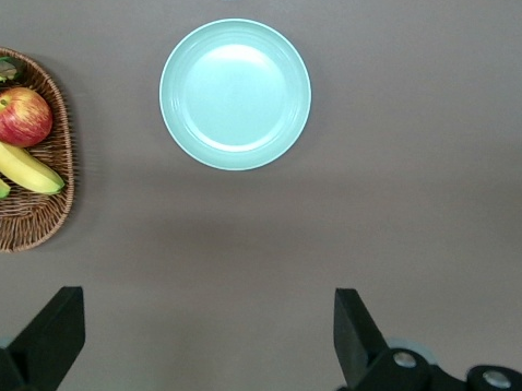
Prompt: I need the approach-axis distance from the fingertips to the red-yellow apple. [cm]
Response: Approximately 34.8 cm

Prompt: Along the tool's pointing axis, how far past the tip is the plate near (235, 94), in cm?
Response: Approximately 41.7 cm

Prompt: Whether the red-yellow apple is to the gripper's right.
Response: No

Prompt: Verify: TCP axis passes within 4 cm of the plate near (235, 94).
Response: No

